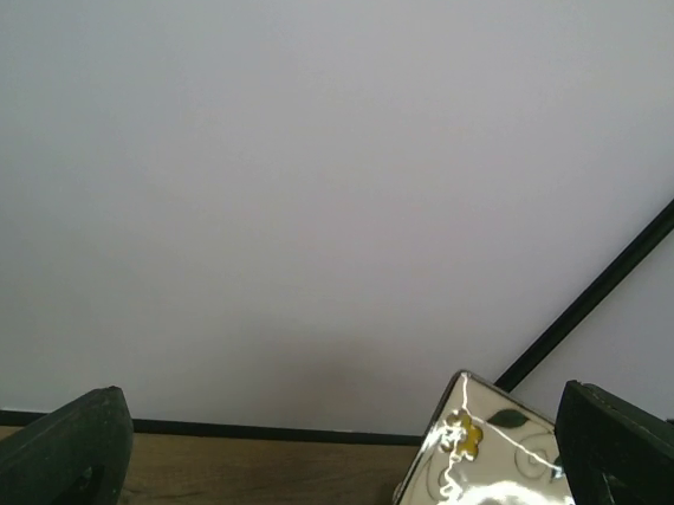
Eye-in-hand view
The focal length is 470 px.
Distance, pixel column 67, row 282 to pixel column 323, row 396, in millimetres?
Approx. 470 mm
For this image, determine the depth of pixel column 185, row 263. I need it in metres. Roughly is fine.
Approx. 0.55 m
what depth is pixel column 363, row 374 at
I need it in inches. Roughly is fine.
Approx. 33 in
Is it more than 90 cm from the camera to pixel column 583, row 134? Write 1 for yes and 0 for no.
0
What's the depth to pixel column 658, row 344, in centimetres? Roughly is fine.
Approx. 86 cm
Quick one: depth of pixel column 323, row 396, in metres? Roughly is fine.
Approx. 0.82 m
